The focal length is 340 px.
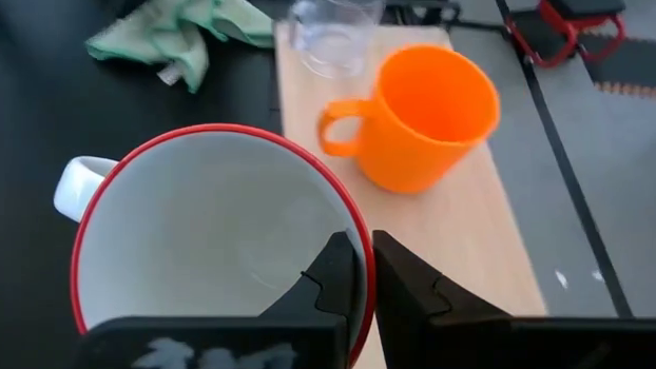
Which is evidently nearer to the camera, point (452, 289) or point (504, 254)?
point (452, 289)

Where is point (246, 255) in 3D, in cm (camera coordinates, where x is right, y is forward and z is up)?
(-3.3, 13.8, -2.9)

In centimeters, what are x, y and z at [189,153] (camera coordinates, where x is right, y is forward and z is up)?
(-4.4, 10.7, 1.0)

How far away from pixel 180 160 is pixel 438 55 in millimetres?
210

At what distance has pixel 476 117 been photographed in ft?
0.82

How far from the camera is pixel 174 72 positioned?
1.569 ft

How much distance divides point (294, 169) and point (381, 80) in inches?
6.25

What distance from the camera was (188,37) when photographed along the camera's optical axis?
490 mm

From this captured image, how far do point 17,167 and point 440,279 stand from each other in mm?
510

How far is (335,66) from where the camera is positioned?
35.7cm

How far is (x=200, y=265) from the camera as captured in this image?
131 millimetres

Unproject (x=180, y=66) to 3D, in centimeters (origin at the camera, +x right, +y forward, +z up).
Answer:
(-20.6, 47.3, 16.4)

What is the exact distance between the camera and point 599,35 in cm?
193.7

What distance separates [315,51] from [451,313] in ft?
1.13

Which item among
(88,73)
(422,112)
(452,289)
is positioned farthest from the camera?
(88,73)

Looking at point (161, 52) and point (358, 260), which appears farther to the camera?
point (161, 52)

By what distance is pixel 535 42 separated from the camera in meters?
1.85

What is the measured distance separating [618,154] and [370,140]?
181.1 centimetres

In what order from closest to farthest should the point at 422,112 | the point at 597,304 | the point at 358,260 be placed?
the point at 358,260 → the point at 422,112 → the point at 597,304

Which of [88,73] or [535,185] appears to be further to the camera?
[535,185]

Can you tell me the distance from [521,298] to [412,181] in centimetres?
12.8

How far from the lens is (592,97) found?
168.0 centimetres

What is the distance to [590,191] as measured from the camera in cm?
141.3
